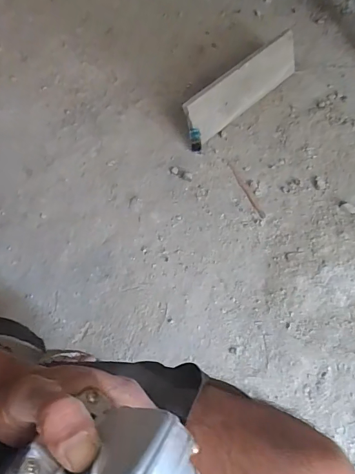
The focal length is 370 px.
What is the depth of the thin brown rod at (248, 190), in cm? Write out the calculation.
Edges: (228, 162), (264, 218)
Actual size ~ 13.8 cm
Size in pixels = sqrt((264 - 228)**2 + (218 - 162)**2) = 67 px
Distance = focal length * actual size / size in pixels = 370 * 13.8 / 67 = 76.2 cm
